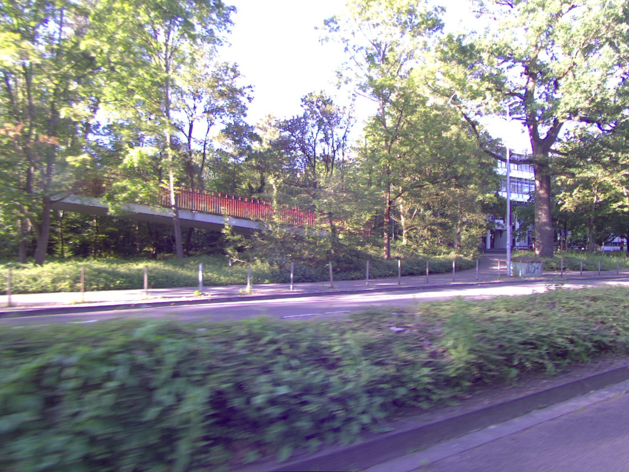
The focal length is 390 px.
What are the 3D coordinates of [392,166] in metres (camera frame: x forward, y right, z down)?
(20.27, 4.06, -3.48)

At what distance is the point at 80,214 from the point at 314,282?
15.7 metres

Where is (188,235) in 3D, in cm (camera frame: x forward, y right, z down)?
(2504, -821, -7)

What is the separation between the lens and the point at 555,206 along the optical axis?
40351mm

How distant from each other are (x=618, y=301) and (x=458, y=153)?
14096 millimetres

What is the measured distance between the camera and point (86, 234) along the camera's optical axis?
22.6m

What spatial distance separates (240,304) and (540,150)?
24787 mm

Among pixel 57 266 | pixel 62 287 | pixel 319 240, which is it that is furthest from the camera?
pixel 319 240

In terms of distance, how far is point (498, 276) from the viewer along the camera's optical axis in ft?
58.5

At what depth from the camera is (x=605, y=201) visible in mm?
40067

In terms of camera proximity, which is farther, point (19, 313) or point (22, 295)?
point (22, 295)

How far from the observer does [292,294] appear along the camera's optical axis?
488 inches

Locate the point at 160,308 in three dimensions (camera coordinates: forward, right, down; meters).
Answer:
(9.63, -3.84, 1.74)

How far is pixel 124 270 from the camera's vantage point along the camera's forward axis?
13.6 m

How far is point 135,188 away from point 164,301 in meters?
9.16

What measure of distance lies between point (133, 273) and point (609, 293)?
43.4 feet

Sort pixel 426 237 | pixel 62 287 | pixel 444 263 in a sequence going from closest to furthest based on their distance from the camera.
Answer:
1. pixel 62 287
2. pixel 444 263
3. pixel 426 237

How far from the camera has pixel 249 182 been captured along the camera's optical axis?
31.8 meters

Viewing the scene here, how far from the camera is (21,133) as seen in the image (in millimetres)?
12434

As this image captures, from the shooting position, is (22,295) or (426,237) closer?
(22,295)

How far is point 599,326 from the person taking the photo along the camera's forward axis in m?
5.00

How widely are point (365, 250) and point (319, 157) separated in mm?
12312

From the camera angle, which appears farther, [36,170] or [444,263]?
[444,263]
